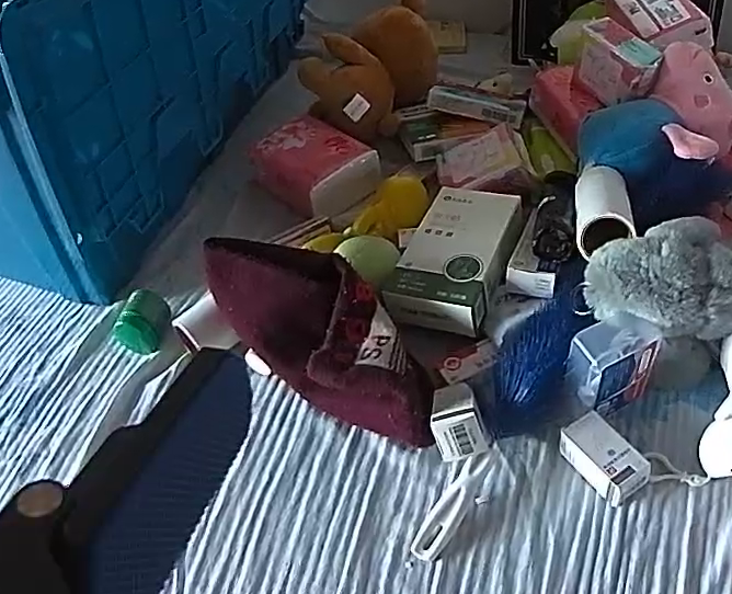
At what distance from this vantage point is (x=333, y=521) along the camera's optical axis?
460mm

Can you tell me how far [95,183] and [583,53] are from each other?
18.98 inches

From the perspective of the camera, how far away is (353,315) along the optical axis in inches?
19.90

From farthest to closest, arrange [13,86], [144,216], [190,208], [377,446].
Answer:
[190,208]
[144,216]
[377,446]
[13,86]

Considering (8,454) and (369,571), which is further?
(8,454)

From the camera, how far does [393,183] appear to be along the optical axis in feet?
2.104

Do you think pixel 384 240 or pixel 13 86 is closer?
pixel 13 86

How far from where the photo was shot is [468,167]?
25.23 inches

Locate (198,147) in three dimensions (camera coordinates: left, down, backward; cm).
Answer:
(16.9, -14.0, -64.6)

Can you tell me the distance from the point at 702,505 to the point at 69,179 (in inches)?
20.31

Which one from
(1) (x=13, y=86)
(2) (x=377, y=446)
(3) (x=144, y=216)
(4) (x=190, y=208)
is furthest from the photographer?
(4) (x=190, y=208)

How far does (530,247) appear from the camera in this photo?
550 mm

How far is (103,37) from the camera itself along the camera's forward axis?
46.5 centimetres

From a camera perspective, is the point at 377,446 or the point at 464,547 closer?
the point at 464,547

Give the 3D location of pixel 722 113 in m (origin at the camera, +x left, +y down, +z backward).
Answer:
(-0.334, -0.167, -0.554)

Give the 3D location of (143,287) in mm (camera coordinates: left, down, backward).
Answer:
(220, -2, -641)

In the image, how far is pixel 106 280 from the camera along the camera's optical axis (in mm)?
612

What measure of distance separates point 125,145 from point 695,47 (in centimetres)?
53.8

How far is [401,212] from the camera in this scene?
62.9 cm

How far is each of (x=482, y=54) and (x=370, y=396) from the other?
0.623 meters

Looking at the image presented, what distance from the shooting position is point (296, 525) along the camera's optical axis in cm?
46.1

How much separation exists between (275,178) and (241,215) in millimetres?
53

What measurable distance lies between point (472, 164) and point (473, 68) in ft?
1.005
